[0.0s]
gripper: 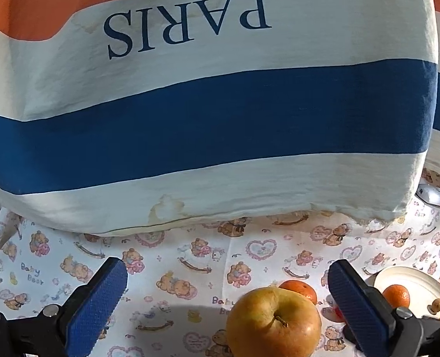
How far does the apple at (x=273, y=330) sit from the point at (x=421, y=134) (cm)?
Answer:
17.7 cm
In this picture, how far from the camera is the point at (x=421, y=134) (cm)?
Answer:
11.5 cm
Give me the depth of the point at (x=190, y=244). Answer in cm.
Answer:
26.1 cm
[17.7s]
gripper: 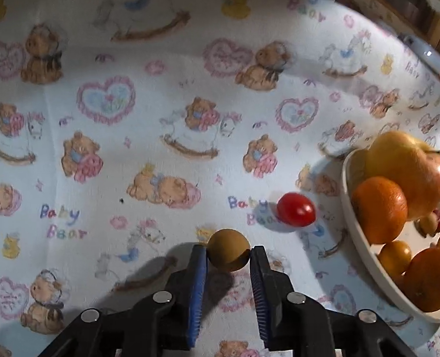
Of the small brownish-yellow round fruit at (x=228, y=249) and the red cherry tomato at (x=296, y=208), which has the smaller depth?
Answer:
the small brownish-yellow round fruit
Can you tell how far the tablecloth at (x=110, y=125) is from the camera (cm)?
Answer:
13.5 cm
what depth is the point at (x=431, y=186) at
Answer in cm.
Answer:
13.2 cm
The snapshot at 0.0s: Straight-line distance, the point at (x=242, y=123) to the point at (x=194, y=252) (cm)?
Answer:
16.6 cm
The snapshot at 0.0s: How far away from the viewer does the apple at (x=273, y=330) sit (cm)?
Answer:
15.1 cm
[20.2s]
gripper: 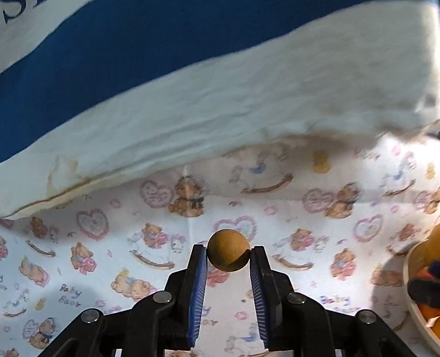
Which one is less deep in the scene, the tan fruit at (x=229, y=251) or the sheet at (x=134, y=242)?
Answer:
the tan fruit
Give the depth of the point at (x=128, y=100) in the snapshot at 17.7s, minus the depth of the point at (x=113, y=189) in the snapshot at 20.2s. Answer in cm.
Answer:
-5.7 cm
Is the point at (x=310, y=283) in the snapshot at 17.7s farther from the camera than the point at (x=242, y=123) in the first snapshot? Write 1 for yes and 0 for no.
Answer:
0
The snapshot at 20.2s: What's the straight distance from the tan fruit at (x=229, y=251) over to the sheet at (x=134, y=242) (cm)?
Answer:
12.0 cm
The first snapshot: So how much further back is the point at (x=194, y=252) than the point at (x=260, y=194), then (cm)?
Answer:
9.0 cm
